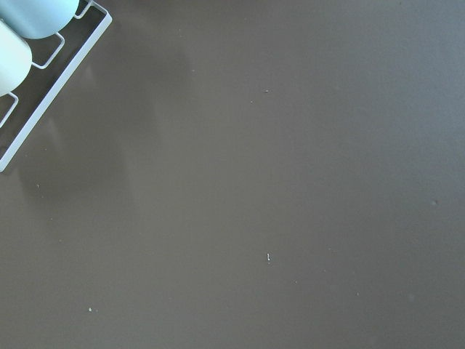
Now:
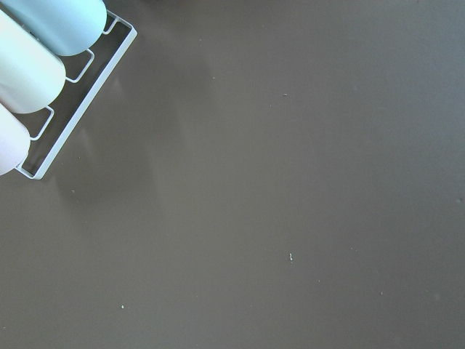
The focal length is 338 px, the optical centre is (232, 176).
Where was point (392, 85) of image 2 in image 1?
[373, 86]
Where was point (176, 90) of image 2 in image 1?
[152, 81]
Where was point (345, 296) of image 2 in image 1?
[322, 297]
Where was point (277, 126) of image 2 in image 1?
[258, 123]
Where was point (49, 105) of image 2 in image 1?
[13, 92]
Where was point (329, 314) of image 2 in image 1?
[305, 315]
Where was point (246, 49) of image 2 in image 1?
[227, 42]
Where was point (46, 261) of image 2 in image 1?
[6, 260]
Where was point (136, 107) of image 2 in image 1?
[109, 97]
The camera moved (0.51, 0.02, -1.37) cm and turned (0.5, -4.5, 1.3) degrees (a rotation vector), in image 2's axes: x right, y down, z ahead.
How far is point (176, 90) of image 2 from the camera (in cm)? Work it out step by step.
Same point in image 1: (152, 81)
Lens distortion: small
With the camera's turn undone = (152, 81) rotated by (-0.5, 4.5, -1.3) degrees = (178, 87)
Parallax in y = 87 - 90 = -3 px, too small to triangulate
Depth ≈ 41.6 cm
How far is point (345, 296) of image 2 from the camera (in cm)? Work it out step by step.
Same point in image 1: (322, 297)
Lens distortion: small
With the camera's turn undone = (322, 297) rotated by (-0.5, 4.5, -1.3) degrees = (354, 301)
Parallax in x = 354 - 345 = 9 px, too small to triangulate
Depth ≈ 38.1 cm
